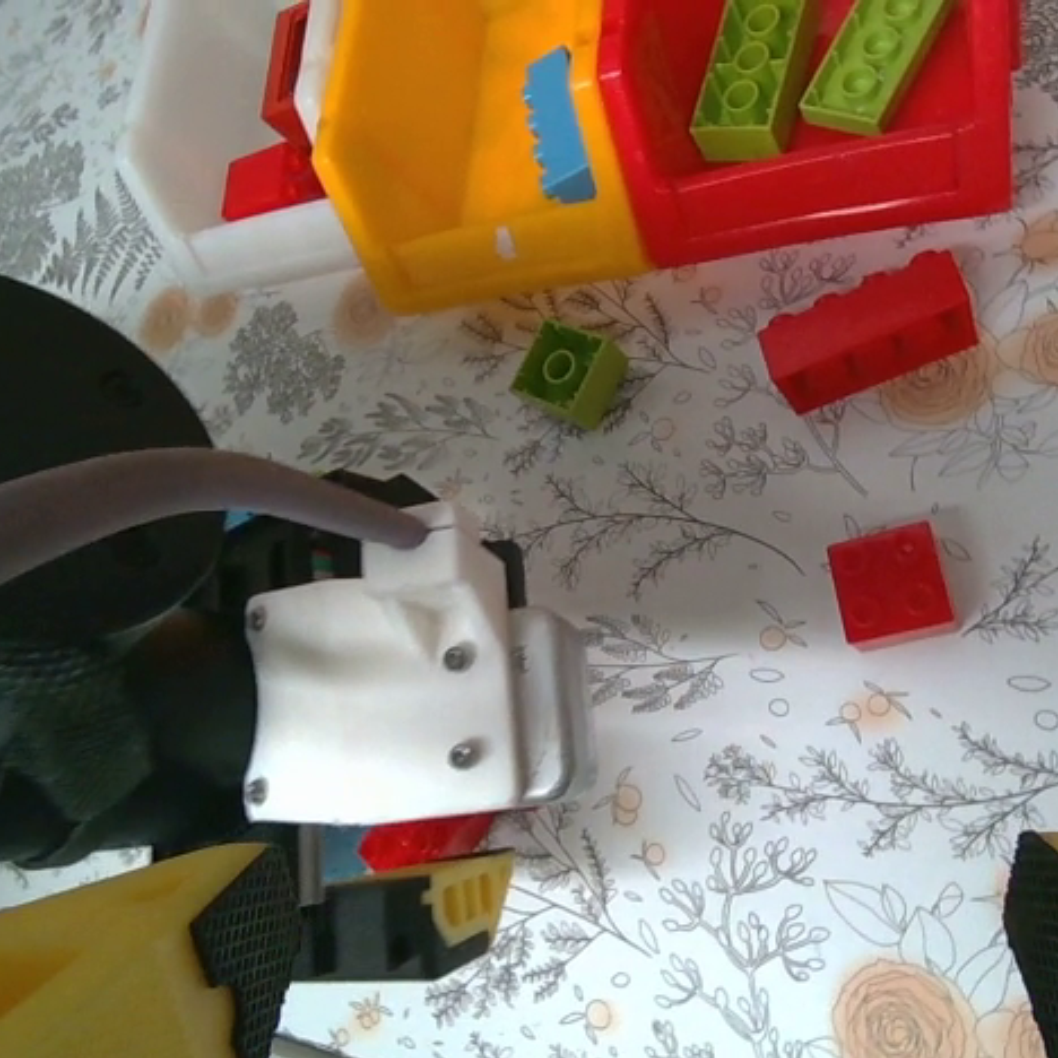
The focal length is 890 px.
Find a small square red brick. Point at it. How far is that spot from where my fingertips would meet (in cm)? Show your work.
Where the fingertips would meet: pixel (650, 878), depth ≈ 9.3 cm
Small square red brick: pixel (898, 579), depth ≈ 26.0 cm
Forward = object depth - fingertip depth = 26.0 - 9.3 = 16.7 cm
Right of the fingertips ≈ 7.5 cm
Down from the fingertips ≈ -2.4 cm
Straight-line distance = √(forward² + right² + down²) = √(16.7² + 7.5² + (-2.4)²) = 18.5 cm
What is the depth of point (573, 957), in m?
0.296
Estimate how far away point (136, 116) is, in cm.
39.4
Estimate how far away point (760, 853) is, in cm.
27.8
